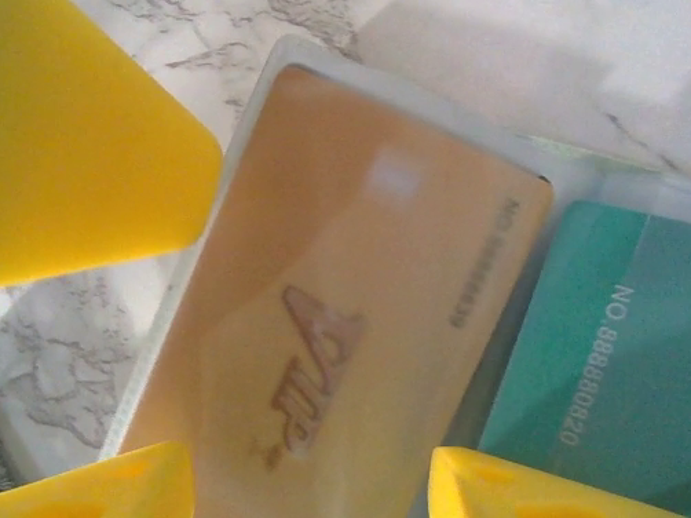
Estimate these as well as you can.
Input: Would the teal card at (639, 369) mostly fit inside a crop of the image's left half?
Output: no
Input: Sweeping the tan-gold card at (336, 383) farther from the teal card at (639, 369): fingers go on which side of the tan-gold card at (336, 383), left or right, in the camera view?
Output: right
